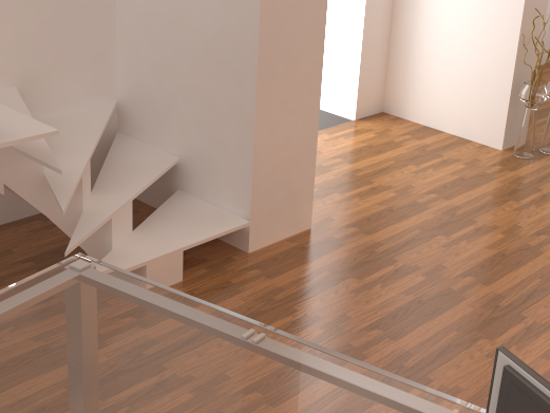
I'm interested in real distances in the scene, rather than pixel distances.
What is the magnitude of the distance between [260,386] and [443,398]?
0.51 m

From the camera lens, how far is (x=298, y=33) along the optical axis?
477 centimetres

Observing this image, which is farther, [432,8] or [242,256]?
[432,8]

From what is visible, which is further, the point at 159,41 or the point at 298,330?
the point at 159,41

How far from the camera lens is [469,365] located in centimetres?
412

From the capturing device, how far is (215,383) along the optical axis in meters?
2.62

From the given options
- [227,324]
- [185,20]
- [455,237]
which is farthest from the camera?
[455,237]

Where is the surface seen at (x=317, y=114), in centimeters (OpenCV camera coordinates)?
(23, -50, 509)

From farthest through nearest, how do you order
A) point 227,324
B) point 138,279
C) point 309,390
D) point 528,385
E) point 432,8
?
point 432,8, point 138,279, point 227,324, point 309,390, point 528,385

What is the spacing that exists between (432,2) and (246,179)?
2750 millimetres

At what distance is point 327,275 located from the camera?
4854 millimetres

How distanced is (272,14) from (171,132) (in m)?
1.01

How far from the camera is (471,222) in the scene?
5.57 meters

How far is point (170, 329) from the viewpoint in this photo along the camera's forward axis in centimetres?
288

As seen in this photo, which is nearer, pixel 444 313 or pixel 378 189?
pixel 444 313

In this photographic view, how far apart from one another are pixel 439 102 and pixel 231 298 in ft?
10.3

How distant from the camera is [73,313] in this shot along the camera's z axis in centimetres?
294

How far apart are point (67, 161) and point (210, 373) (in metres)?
2.19

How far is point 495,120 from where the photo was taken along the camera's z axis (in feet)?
22.2

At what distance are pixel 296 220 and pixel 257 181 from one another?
458mm

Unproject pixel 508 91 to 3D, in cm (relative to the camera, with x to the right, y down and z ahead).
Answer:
(168, -83, 662)

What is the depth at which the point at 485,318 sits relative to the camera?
4.51 metres

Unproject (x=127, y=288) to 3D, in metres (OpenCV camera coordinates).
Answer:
(-0.48, 0.27, 3.09)
